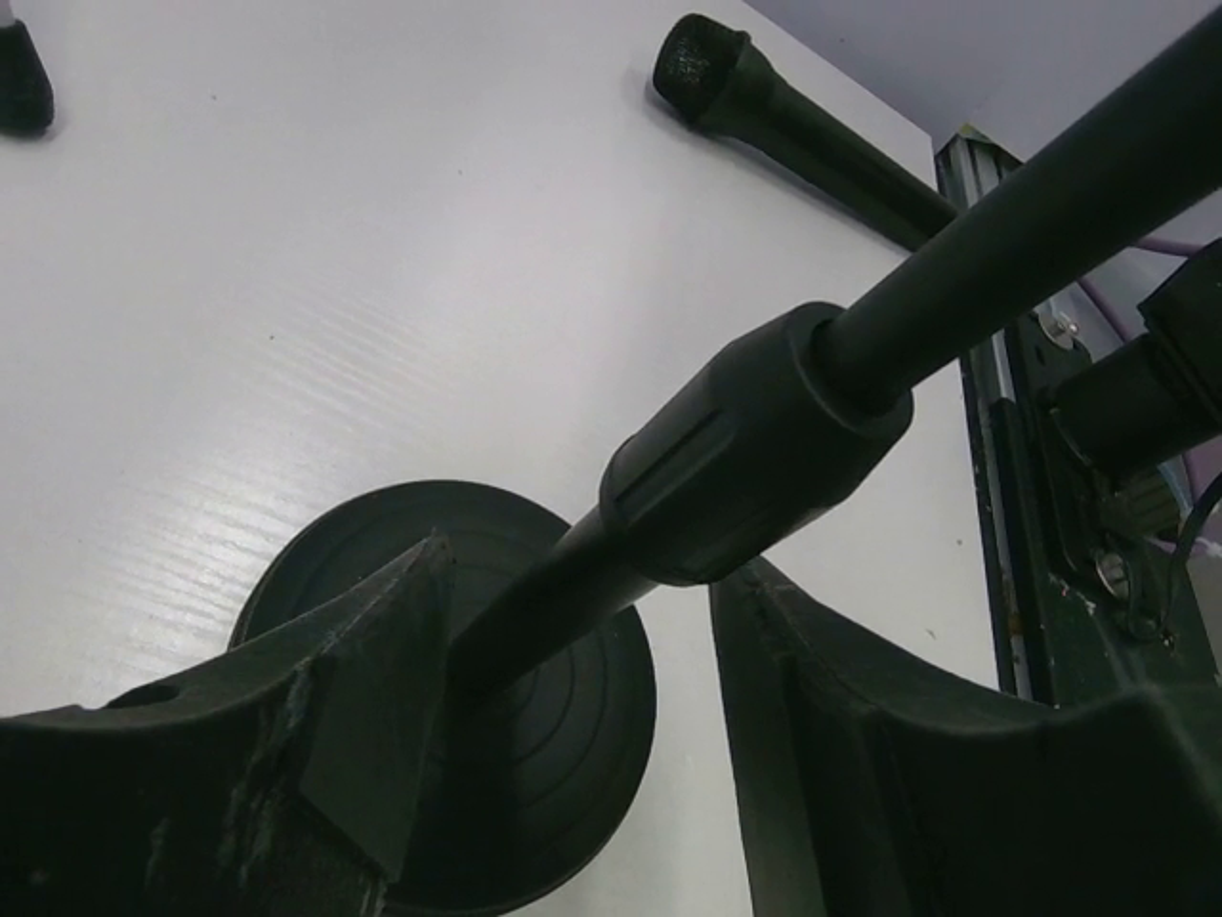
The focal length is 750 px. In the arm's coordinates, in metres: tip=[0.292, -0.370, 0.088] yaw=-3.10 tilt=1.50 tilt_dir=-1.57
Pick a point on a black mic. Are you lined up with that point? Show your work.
Black mic: pixel (711, 71)
Where the gripper would land if lowered straight down: (583, 561)
Error right in the picture ≈ 0.073 m
Error up in the picture ≈ 0.300 m
Picture right, in the arm's axes = (cos(yaw), sin(yaw)) = (cos(-3.10), sin(-3.10)) = (-0.999, -0.042)
Picture up, in the arm's axes = (-sin(yaw), cos(yaw)) = (0.042, -0.999)
Move = error right · picture right + error up · picture up = 0.073 · (-0.999, -0.042) + 0.300 · (0.042, -0.999) = (-0.060, -0.303) m
Goal = tip + move = (0.292, -0.370) + (-0.060, -0.303) = (0.232, -0.673) m
Distance to move = √((-0.060)² + (-0.303)²) = 0.309 m
Lined up (within 0.02 m)? 0.309 ≥ 0.02, so no
